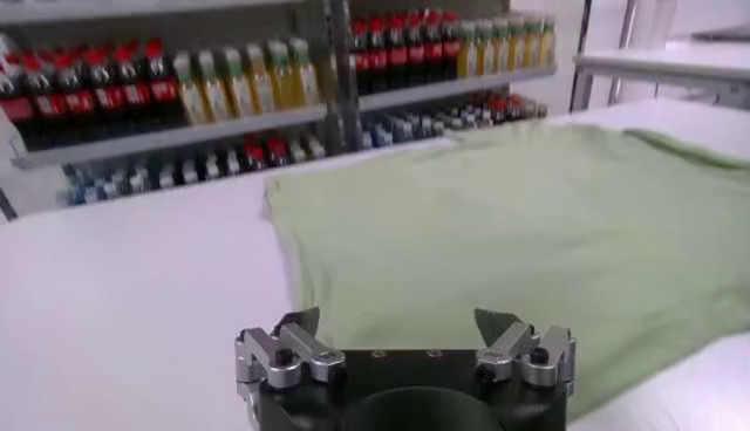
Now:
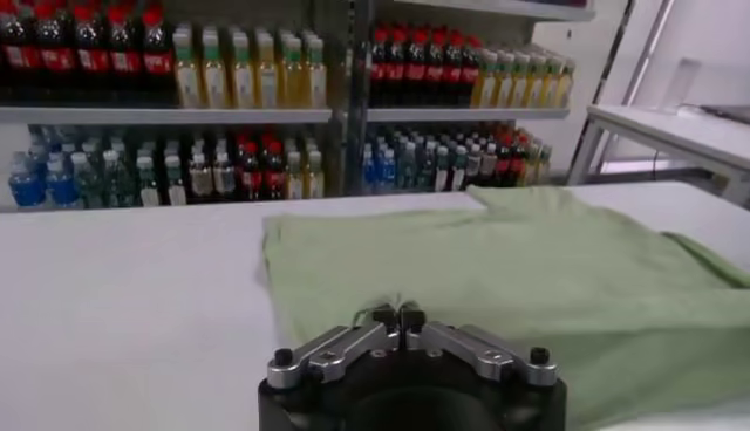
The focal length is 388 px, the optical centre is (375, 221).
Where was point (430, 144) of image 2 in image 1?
[426, 122]
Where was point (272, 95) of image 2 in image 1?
[269, 101]
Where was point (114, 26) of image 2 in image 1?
[122, 64]
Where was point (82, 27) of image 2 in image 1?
[96, 71]
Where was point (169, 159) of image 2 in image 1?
[187, 176]
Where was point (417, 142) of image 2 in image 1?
[413, 122]
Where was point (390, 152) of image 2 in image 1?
[389, 136]
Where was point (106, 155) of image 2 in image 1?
[132, 181]
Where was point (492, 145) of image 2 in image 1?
[487, 113]
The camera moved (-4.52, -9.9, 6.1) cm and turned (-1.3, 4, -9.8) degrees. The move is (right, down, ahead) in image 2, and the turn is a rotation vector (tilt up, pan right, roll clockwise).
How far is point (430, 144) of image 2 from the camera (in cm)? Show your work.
Match in image 1: (426, 122)
Lens distortion: small
Corrected for the turn = (426, 122) rotated by (1.3, -4, 9.8) degrees = (416, 121)
Disparity in y = 121 - 144 = -23 px
Pixels from centre = 121 - 221 = -100 px
Depth = (focal length * move down - pixels from centre * move ahead) / disparity = (388 * (-9.9) - (-100) * 6.1) / (-23) = (-3841.2 - (-610)) / (-23) = -3231.2 / (-23) = 140.5 cm
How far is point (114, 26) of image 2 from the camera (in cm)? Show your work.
Match in image 1: (122, 64)
Lens distortion: small
Corrected for the turn = (122, 64) rotated by (1.3, -4, 9.8) degrees = (112, 0)
Disparity in y = 0 - 26 = -26 px
Pixels from centre = 0 - 221 = -221 px
Depth = (focal length * move down - pixels from centre * move ahead) / disparity = (388 * (-9.9) - (-221) * 6.1) / (-26) = (-3841.2 - (-1348.1)) / (-26) = -2493.1 / (-26) = 95.9 cm
